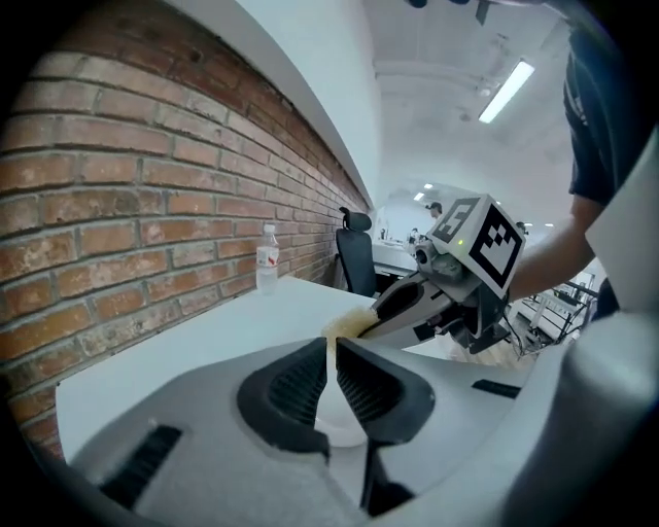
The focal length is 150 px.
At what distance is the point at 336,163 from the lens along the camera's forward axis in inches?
38.86

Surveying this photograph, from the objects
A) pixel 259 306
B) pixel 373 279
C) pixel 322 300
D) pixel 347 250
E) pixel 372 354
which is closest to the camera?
pixel 372 354

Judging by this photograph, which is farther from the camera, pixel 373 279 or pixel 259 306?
pixel 373 279

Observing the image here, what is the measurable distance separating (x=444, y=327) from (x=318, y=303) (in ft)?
1.348

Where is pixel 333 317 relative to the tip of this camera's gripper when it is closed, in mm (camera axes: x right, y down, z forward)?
(6, 105, 321)

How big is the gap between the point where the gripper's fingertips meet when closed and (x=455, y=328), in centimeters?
13.2

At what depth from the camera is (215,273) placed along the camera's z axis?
36.7cm

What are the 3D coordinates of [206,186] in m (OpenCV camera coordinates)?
(-0.287, -0.179, 0.291)

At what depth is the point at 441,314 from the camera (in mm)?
121

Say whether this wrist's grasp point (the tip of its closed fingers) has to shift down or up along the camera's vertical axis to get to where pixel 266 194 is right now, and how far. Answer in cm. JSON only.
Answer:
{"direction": "up", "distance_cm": 28.7}

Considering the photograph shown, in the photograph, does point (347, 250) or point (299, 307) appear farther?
point (347, 250)

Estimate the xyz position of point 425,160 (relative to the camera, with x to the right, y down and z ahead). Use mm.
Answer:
(1806, -1901, 2304)

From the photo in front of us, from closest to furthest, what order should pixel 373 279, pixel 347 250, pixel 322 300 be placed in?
pixel 322 300, pixel 347 250, pixel 373 279

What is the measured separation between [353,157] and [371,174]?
92.5 cm

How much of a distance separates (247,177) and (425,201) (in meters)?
5.168

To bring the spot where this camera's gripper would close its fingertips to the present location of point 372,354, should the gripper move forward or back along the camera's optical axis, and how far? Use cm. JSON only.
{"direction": "back", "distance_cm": 3.1}

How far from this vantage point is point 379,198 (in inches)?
112.06

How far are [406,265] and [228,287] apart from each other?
1348 mm

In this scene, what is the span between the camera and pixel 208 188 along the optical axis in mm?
298

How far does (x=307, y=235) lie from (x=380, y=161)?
256.2cm

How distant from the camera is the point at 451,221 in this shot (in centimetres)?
13.2

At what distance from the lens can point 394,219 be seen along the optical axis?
4.679 m

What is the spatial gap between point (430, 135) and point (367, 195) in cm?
211.5

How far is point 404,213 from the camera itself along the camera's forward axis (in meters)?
4.511

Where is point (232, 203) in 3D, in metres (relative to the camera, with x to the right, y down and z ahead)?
(-0.264, -0.163, 0.374)

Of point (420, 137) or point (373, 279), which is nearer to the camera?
point (373, 279)

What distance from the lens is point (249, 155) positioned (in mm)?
379
